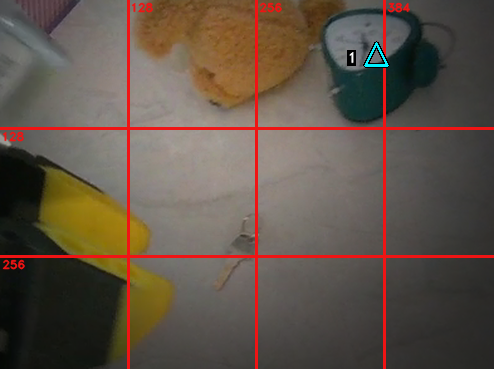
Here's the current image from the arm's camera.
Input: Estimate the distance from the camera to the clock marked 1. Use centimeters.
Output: 39.2
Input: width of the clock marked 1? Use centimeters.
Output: 9.0
